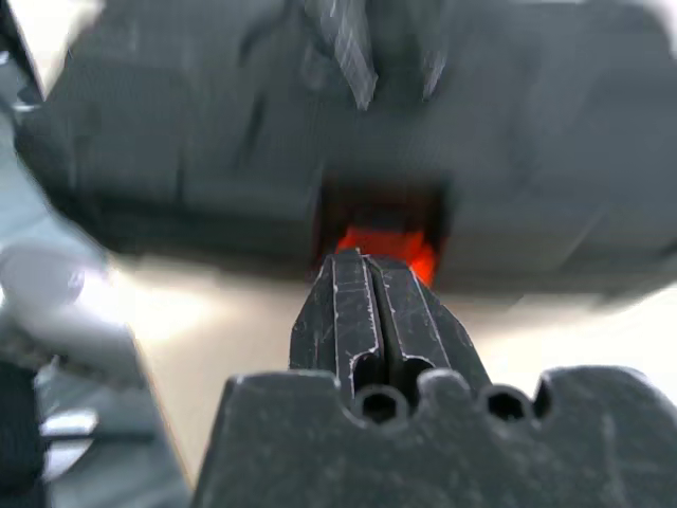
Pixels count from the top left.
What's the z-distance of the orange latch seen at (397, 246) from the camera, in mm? Approx. 130 millimeters
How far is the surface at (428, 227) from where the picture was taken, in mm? Approx. 125 millimeters
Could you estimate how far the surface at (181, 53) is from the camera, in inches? Approx. 5.7 inches
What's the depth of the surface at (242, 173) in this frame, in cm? Approx. 11.9 centimeters
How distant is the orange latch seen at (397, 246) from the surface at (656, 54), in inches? Approx. 4.9 inches
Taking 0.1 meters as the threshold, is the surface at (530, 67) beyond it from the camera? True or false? True
